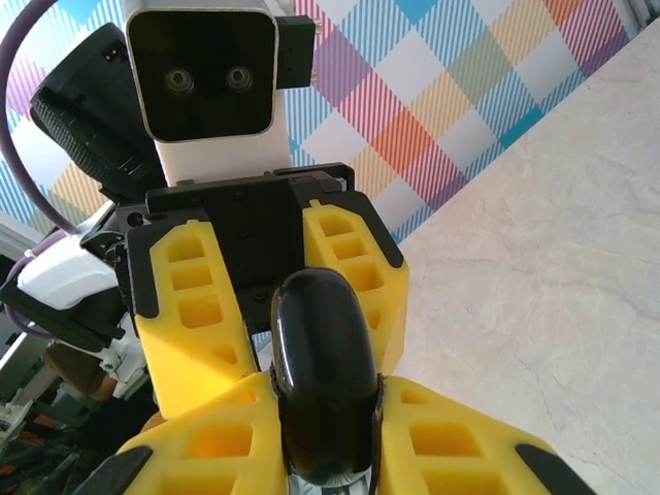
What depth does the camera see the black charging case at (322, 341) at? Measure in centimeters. 7.7 cm
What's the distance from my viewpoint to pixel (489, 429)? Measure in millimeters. 66 mm
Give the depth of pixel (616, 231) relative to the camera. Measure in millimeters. 465 mm
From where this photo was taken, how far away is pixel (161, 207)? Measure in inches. 5.6 in
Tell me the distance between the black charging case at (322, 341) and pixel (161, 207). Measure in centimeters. 9.2 cm
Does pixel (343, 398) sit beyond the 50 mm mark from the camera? yes
